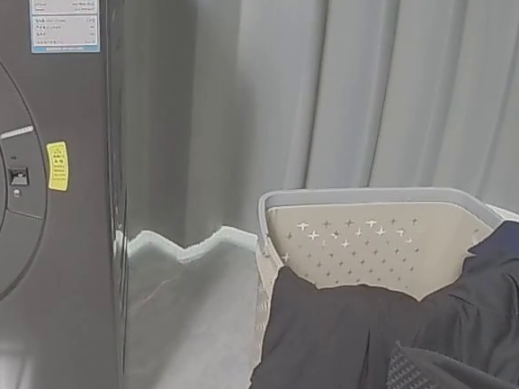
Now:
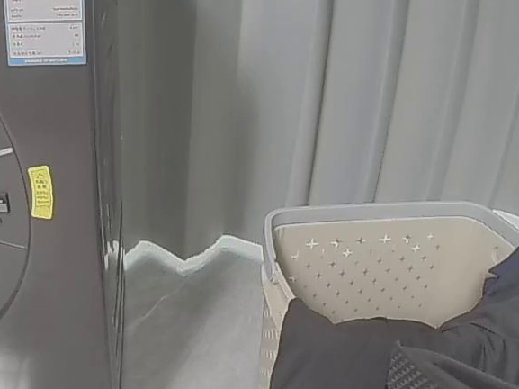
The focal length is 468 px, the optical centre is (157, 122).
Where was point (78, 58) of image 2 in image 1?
[93, 48]
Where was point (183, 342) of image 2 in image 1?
[183, 322]
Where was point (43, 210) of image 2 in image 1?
[59, 182]
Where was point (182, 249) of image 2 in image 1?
[182, 238]
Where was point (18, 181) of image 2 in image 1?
[37, 156]
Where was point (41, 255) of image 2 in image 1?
[56, 225]
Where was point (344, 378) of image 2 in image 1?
[328, 339]
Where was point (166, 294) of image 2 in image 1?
[167, 279]
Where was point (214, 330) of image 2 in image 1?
[212, 312]
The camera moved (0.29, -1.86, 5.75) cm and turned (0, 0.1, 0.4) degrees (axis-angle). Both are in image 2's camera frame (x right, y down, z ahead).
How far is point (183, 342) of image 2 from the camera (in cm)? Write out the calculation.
Same point in image 1: (183, 322)
Lens distortion: too large to triangulate
Estimated depth ≈ 86.5 cm
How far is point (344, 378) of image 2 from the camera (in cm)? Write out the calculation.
Same point in image 1: (328, 339)
Lens distortion: too large to triangulate
Estimated depth ≈ 41.1 cm
